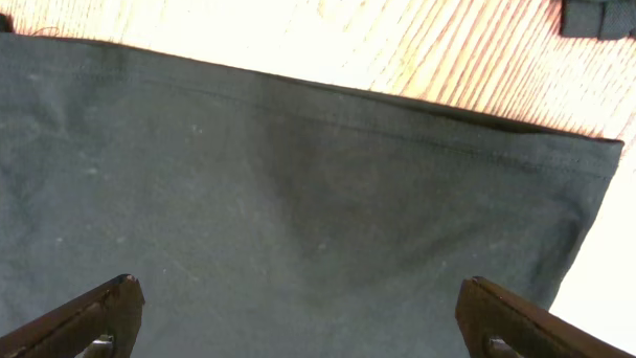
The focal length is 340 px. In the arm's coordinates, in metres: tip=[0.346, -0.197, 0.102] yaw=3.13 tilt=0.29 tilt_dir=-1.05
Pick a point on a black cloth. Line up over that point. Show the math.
Black cloth: at (300, 205)
Going straight down, the gripper lands at: (328, 195)
Error right in the image: about -0.017 m
Error up in the image: about -0.006 m
Image right, in the arm's axes = (cos(yaw), sin(yaw)) = (cos(3.13), sin(3.13)) = (-1.000, 0.012)
Image up, in the arm's axes = (-sin(yaw), cos(yaw)) = (-0.012, -1.000)
Move = error right * image right + error up * image up = -0.017 * (-1.000, 0.012) + (-0.006) * (-0.012, -1.000) = (0.017, 0.006) m
New position = tip + move = (0.346, -0.197) + (0.017, 0.006) = (0.363, -0.191) m
Length of the move = sqrt(0.017^2 + 0.006^2) = 0.018 m
Lined up before moving (within 0.02 m)? 0.018 < 0.02, so yes
